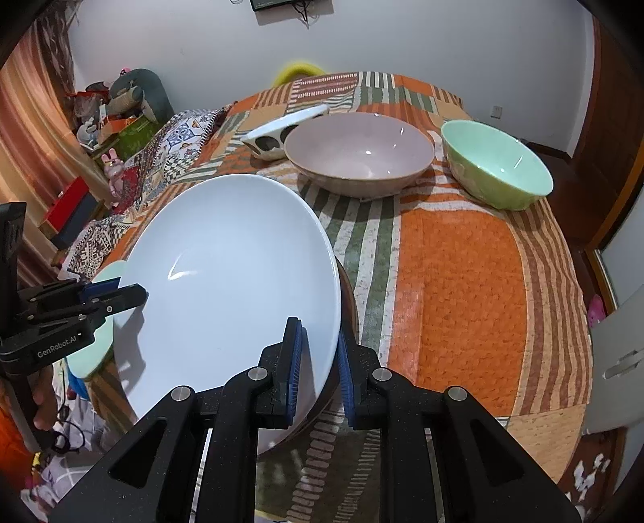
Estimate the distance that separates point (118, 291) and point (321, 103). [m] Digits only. 0.585
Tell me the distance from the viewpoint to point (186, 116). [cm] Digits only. 68.7
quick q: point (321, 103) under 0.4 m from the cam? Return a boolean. False
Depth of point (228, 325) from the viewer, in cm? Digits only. 14.7
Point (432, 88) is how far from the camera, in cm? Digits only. 51.1
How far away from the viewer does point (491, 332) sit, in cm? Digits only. 14.3
